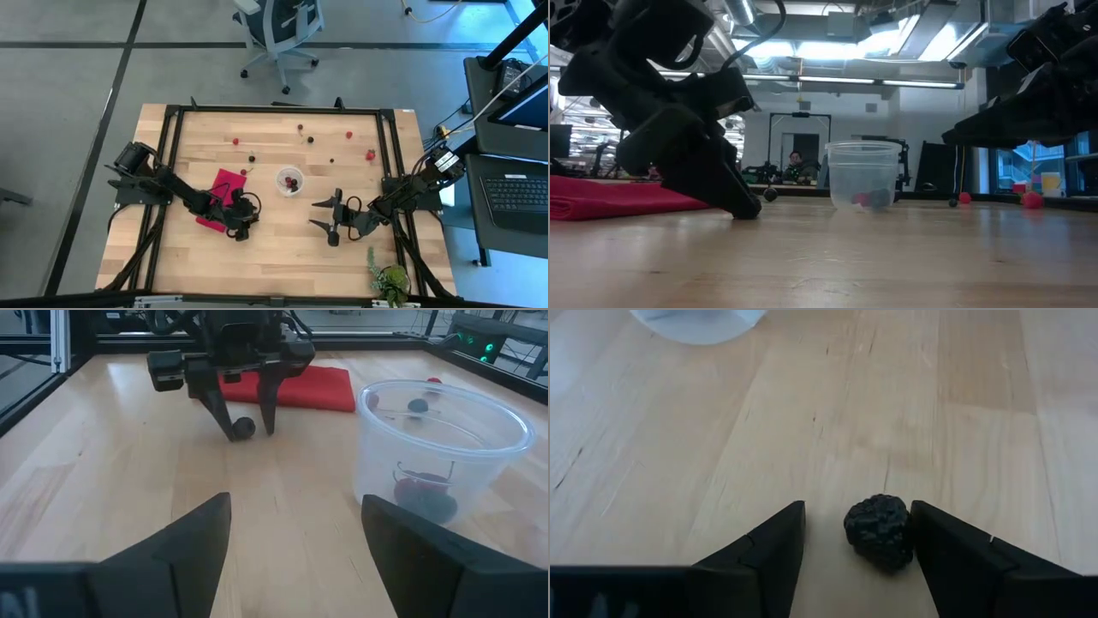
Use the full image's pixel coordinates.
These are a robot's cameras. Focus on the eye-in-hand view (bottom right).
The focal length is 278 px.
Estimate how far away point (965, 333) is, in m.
0.153
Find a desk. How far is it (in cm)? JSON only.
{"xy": [722, 438], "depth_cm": 12.4}
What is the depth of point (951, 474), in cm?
11.5
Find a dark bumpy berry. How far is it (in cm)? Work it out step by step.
Pixel: (879, 529)
Opposite edges: (865, 499), (900, 569)
Apparent size = √((900 − 865)² + (569 − 499)²) = 78 px
Real size ≈ 2.6 cm
Distance from the camera = focal length × real size / apparent size = 278 × 2.6 / 78 = 9.3 cm
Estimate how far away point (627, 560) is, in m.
0.101
